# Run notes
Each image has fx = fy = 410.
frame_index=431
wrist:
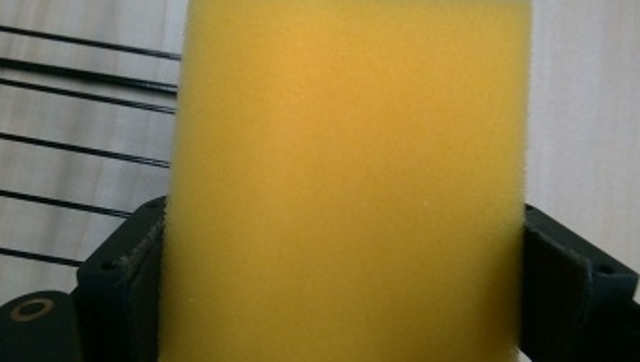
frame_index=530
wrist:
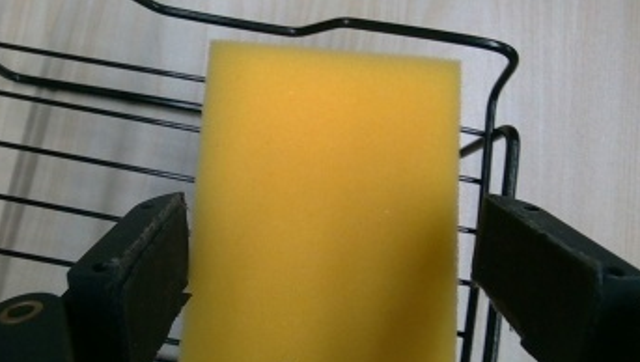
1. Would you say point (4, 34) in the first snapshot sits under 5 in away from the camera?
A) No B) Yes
A) No
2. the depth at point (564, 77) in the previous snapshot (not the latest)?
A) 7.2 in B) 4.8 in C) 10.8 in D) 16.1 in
A) 7.2 in
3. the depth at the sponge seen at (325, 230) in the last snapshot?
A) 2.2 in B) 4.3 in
B) 4.3 in
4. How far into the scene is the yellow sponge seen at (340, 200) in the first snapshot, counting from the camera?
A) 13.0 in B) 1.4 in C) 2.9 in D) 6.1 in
C) 2.9 in
